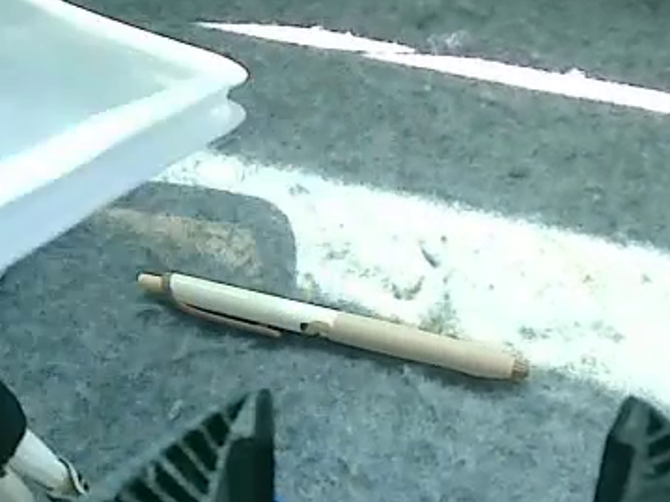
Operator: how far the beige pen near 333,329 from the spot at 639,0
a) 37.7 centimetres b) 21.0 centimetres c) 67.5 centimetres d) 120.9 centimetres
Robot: b)
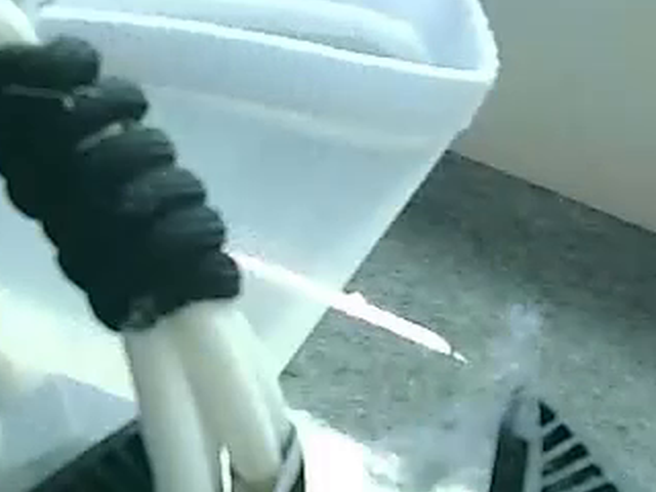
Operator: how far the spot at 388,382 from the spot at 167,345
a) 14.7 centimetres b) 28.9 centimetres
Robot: b)
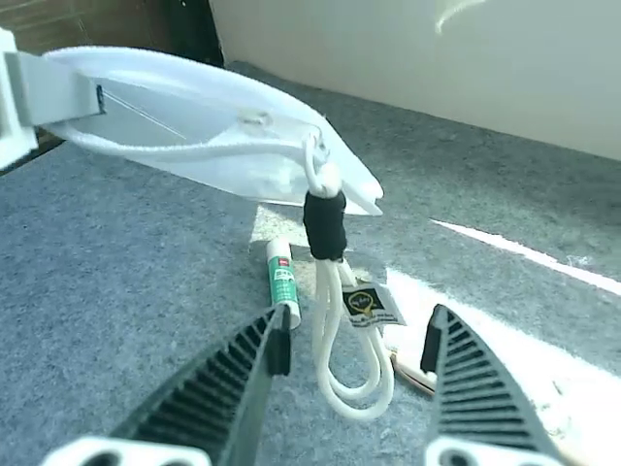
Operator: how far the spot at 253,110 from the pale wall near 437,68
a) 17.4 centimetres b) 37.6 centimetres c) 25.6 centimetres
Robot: b)
